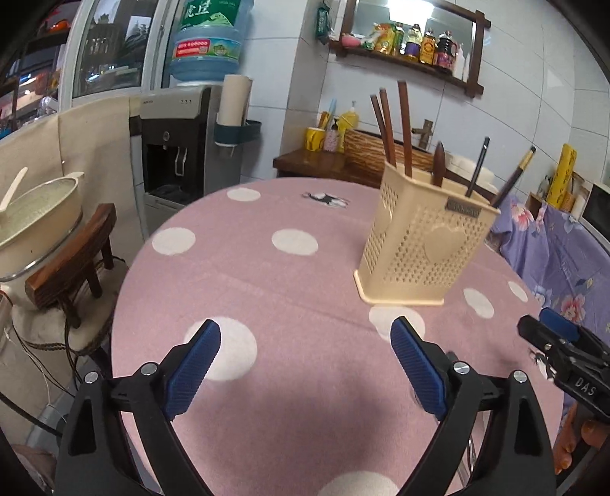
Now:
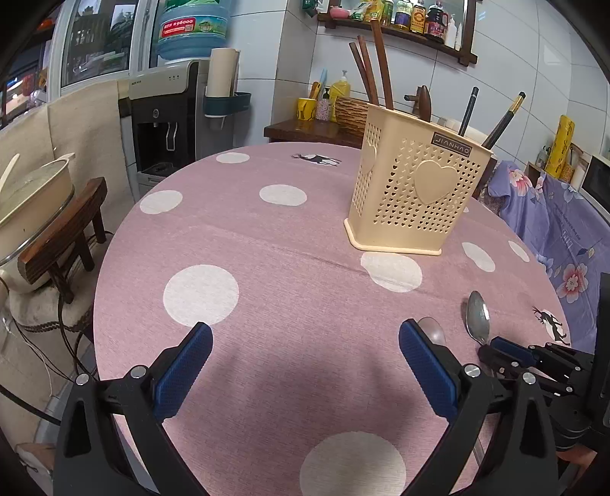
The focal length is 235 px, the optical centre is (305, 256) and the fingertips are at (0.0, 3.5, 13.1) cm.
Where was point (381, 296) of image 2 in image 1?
[386, 351]
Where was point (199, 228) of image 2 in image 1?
[214, 276]
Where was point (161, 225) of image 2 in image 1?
[175, 268]
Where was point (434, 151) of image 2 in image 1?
[445, 215]
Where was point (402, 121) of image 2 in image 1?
[419, 189]
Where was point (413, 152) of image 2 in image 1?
[426, 217]
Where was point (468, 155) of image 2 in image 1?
[477, 216]
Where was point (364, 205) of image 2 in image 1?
[376, 265]
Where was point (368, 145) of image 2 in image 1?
[383, 206]
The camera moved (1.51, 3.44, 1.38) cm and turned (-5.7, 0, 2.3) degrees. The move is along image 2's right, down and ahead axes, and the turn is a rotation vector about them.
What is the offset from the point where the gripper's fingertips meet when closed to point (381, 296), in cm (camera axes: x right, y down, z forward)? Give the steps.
In image 1: (386, 351)
Lens distortion: too large to triangulate
Depth: about 21.1 cm
Right of the camera: about 7.2 cm
Down from the camera: about 3.8 cm
From the fingertips = (right, down, depth) - fingertips = (7.2, 3.8, 21.1) - (0.0, 3.5, 13.1) = (7.2, 0.3, 8.0) cm
Between the fingers? no
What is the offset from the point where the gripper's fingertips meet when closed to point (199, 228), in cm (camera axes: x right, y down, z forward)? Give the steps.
In image 1: (214, 276)
Lens distortion: too large to triangulate
Depth: about 25.2 cm
Right of the camera: about -12.3 cm
Down from the camera: about -3.2 cm
From the fingertips = (right, down, depth) - fingertips = (-12.3, -3.2, 25.2) - (0.0, 3.5, 13.1) = (-12.3, -6.7, 12.1) cm
Between the fingers? no
